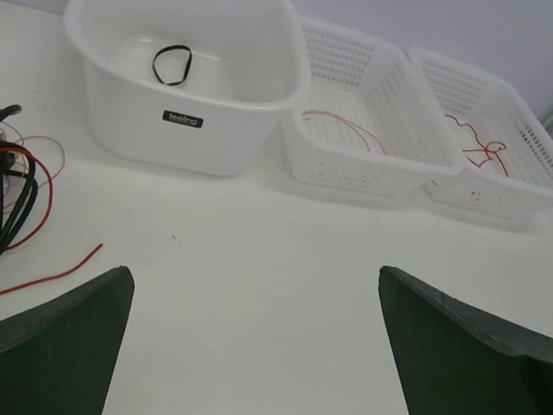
### Estimate how far from the lens the surface at x=419, y=330 is. Give it in centimeters. A rough figure will do.
roughly 11 centimetres

### Estimate how far from the lens the surface at x=163, y=135 is. Give it in centimeters. A rough figure will do.
roughly 50 centimetres

### Estimate how far from the lens the surface at x=217, y=67 is. Give it in centimeters. A rough figure will do.
roughly 74 centimetres

### Estimate how far from the lens the surface at x=14, y=292 is. Give it in centimeters. A rough figure will do.
roughly 39 centimetres

### Estimate how far from the lens the surface at x=161, y=70 is. Give it in centimeters. A rough figure will do.
roughly 68 centimetres

### Estimate how far from the lens the surface at x=77, y=284 is. Give it in centimeters. A rough figure will do.
roughly 42 centimetres

### Depth to the surface at x=58, y=135, please. Give it in centimeters. A rough figure will do.
roughly 53 centimetres

